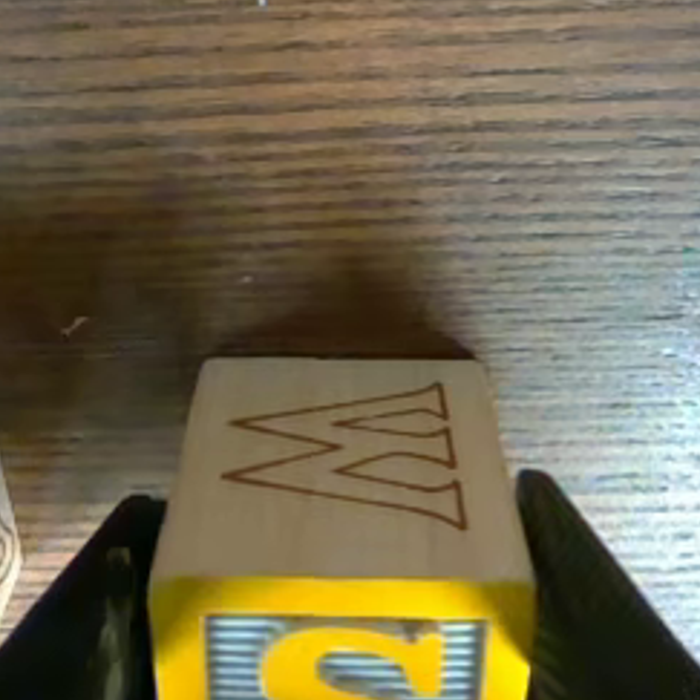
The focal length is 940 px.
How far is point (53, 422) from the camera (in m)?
0.10
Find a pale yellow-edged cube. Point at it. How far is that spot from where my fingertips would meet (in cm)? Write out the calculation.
Where the fingertips would meet: pixel (305, 545), depth ≈ 9.5 cm
Pale yellow-edged cube: pixel (344, 606), depth ≈ 7.3 cm
Ahead = object depth - fingertip depth = 7.3 - 9.5 = -2.2 cm
Right of the fingertips ≈ 0.3 cm
Down from the fingertips ≈ -0.3 cm
Straight-line distance = √(ahead² + right² + down²) = √((-2.2)² + 0.3² + (-0.3)²) = 2.2 cm
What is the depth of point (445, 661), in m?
0.07
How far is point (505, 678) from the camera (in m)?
0.07
